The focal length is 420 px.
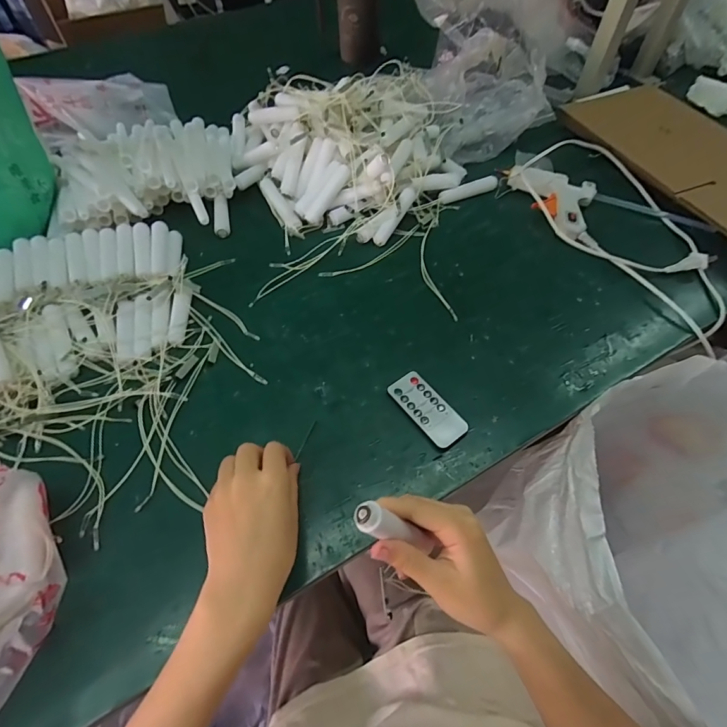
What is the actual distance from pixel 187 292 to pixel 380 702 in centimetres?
55.3

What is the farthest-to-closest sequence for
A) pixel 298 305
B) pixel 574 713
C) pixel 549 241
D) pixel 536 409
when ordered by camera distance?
pixel 549 241, pixel 298 305, pixel 536 409, pixel 574 713

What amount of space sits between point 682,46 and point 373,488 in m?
1.07

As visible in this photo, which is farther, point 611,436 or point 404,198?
point 611,436

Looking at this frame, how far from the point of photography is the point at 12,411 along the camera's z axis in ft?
1.35

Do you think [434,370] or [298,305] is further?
[298,305]

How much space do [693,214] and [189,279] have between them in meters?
0.68

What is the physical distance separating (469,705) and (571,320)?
43.2 cm

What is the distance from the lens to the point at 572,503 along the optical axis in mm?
384

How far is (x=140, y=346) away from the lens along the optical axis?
1.484ft

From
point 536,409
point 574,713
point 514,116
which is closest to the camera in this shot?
point 574,713

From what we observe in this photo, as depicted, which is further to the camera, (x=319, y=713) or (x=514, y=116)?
(x=514, y=116)

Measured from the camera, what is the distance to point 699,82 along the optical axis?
79.9 cm

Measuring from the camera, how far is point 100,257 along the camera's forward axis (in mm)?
510

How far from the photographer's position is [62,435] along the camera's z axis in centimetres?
40.6

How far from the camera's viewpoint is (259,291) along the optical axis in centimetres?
51.2

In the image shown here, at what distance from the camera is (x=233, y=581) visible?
277 millimetres

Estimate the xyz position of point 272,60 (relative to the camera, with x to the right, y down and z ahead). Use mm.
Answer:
(-199, -664, 909)

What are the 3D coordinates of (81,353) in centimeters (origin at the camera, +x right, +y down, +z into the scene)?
(-30.2, -1.0, 44.4)

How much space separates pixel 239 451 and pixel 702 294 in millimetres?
574

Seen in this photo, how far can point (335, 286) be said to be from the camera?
1.679 feet

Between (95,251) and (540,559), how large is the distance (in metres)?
0.62

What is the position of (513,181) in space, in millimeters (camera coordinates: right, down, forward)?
(221, -269, 612)
